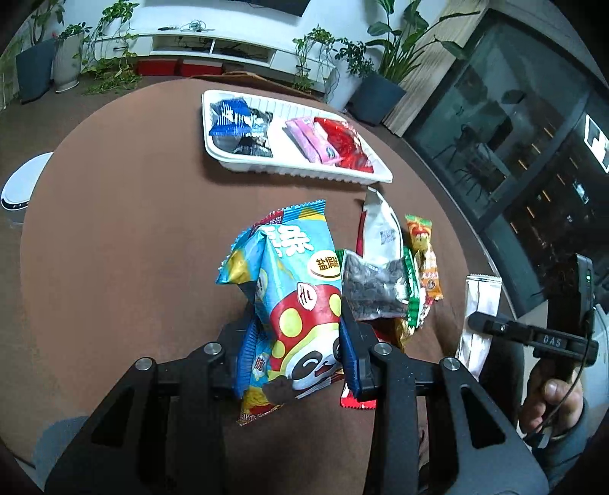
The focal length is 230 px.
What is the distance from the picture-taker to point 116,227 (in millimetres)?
160

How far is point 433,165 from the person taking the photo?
2.486 metres

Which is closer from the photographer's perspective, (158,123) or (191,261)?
(191,261)

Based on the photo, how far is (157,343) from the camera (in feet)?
0.424

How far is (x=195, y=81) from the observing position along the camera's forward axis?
38.4 cm

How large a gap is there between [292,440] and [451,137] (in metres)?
3.226

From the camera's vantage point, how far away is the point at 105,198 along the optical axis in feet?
0.548

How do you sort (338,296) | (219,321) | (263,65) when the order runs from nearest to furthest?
(338,296) → (219,321) → (263,65)

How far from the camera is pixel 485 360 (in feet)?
0.566

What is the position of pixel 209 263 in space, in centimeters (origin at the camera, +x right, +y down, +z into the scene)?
(-7.4, 1.6, 18.2)

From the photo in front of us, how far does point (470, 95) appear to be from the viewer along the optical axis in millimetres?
1850

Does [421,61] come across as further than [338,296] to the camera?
Yes

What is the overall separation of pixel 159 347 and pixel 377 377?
140 mm

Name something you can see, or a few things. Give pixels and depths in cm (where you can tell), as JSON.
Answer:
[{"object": "white tray", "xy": [305, 173], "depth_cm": 29.2}, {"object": "clear seed packet", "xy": [375, 289]}, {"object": "brown round table", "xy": [133, 229], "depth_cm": 16.7}, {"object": "blue snack bag", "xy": [289, 274], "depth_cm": 9.8}]

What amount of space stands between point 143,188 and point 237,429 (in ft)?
0.753

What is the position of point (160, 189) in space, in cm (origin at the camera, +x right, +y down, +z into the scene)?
(-14.1, -5.5, 20.2)

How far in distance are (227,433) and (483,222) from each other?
9.592ft

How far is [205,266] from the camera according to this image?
0.589 feet
